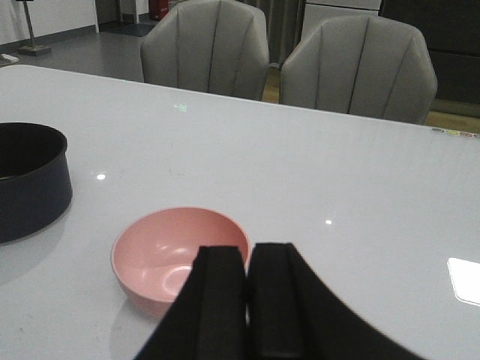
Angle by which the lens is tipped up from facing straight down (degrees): 58
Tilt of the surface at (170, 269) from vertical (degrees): 77
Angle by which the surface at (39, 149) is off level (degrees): 88
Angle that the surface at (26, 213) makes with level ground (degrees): 86
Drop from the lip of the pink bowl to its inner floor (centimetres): 4.8
